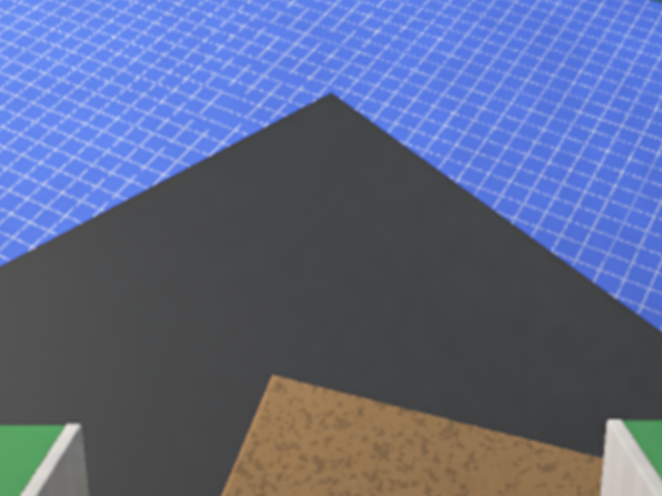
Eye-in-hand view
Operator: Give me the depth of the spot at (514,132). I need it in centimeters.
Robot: 37.6
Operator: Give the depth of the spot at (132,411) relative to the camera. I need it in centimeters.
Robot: 28.0
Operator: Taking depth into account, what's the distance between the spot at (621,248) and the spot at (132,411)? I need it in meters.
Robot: 0.180
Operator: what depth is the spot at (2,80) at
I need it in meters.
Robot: 0.395
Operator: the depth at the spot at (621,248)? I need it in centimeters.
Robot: 33.2
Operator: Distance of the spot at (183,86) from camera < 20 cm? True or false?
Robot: false
